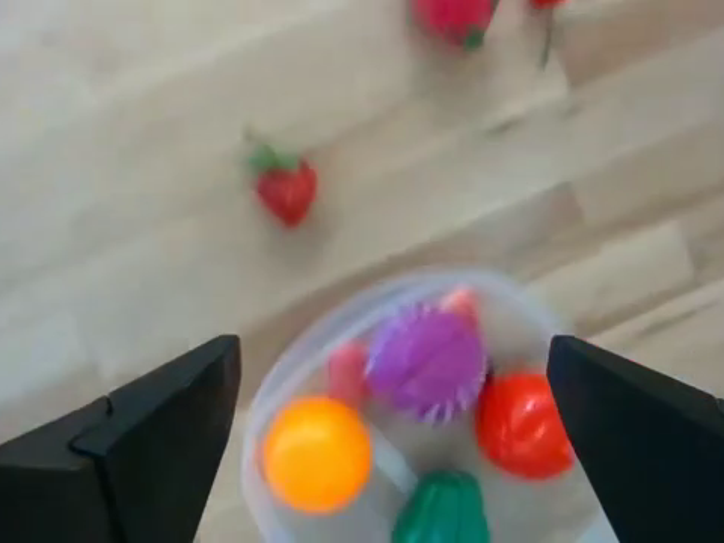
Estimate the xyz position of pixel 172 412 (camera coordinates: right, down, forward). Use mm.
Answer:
(-29, 22, 74)

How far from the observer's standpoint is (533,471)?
0.224 meters

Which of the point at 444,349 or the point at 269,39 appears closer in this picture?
the point at 444,349

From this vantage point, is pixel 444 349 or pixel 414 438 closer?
pixel 444 349

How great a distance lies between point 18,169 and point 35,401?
121 millimetres

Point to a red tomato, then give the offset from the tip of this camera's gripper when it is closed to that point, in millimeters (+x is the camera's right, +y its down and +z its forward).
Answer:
(524, 426), offset (64, 50, 112)

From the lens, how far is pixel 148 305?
0.256 meters

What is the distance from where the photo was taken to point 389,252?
0.264 m

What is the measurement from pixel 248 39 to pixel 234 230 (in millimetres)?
100

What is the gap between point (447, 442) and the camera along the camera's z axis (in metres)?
0.267

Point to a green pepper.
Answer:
(445, 507)

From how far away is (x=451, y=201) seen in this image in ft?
0.871

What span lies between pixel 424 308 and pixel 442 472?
0.104 m

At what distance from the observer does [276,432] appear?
22.9 centimetres

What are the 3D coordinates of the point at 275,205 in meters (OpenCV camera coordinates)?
(-0.043, -0.033, 0.244)

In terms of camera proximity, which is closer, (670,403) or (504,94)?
(670,403)

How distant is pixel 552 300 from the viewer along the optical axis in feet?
0.885

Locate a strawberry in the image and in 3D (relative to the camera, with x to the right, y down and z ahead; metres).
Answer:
(285, 187), at (-0.038, -0.041, 0.242)

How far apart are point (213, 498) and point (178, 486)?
20.8cm

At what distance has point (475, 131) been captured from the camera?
0.872ft
